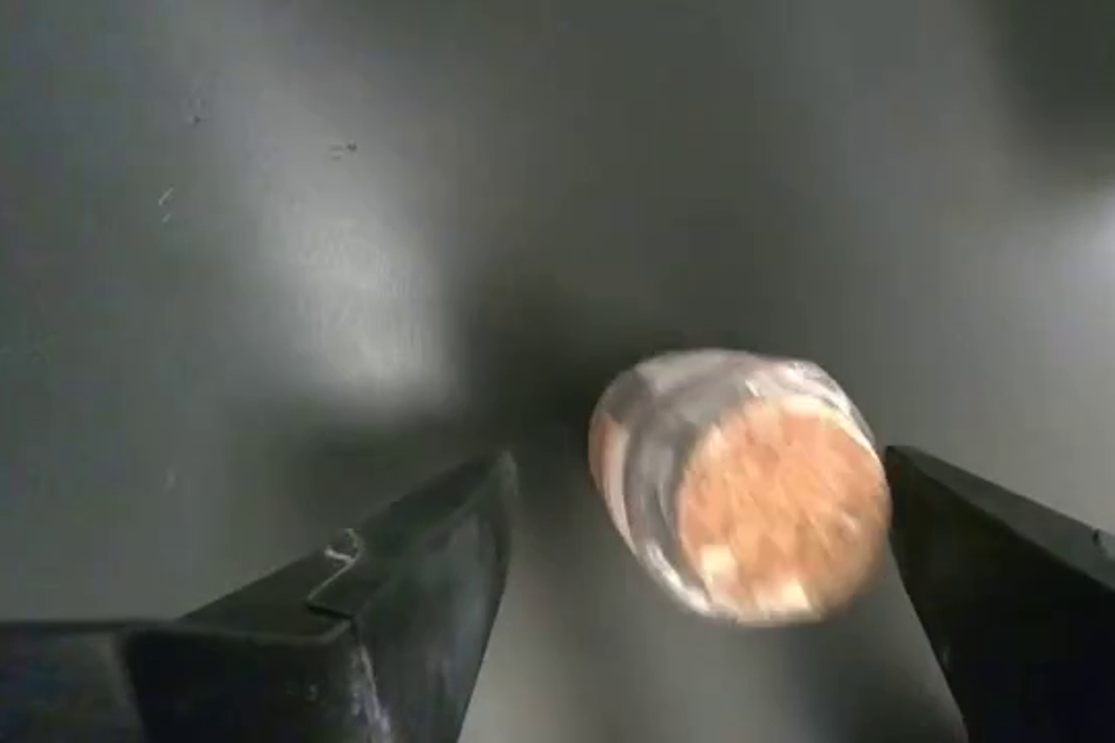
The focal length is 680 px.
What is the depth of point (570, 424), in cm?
14.7
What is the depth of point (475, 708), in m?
0.145
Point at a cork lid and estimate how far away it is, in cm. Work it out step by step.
Pixel: (785, 488)
Edge pixels: (782, 397), (782, 622)
Apparent size = 622 − 397 = 225 px
Actual size ≈ 3.2 cm
Depth = focal length × actual size ÷ apparent size = 680 × 3.2 ÷ 225 = 9.7 cm
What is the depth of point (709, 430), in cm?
9.0
